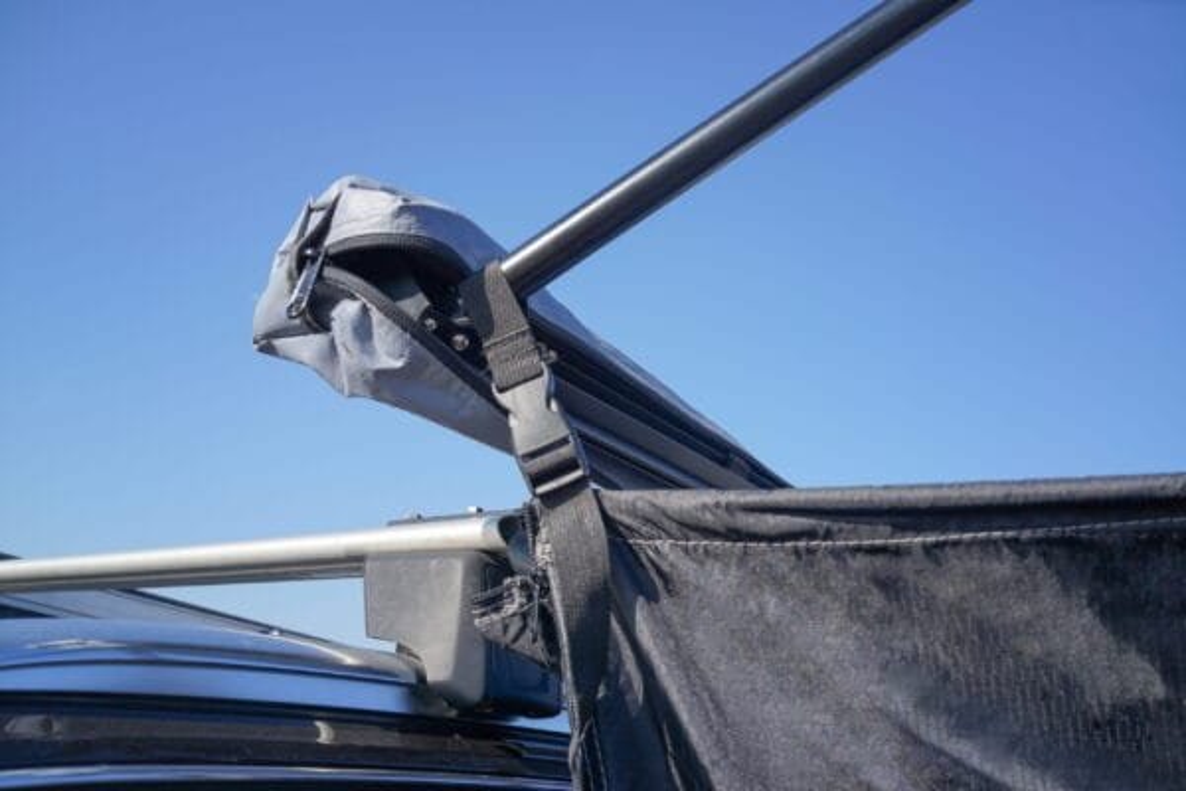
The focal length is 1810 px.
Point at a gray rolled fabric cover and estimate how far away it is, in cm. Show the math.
Location: (388, 343)
Endpoints: (277, 256), (732, 441)
Apparent size = √((732 − 277)² + (441 − 256)²) = 491 px
True size ≈ 32.4 cm
Distance = focal length × true size ÷ apparent size = 1810 × 32.4 ÷ 491 = 119.4 cm
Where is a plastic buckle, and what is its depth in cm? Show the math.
Location: (542, 436)
Endpoints: (520, 382), (562, 487)
Apparent size = √((562 − 520)² + (487 − 382)²) = 113 px
True size ≈ 6.7 cm
Distance = focal length × true size ÷ apparent size = 1810 × 6.7 ÷ 113 = 107.3 cm
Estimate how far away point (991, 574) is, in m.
0.998
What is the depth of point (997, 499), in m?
0.995
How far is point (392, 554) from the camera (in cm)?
132.2
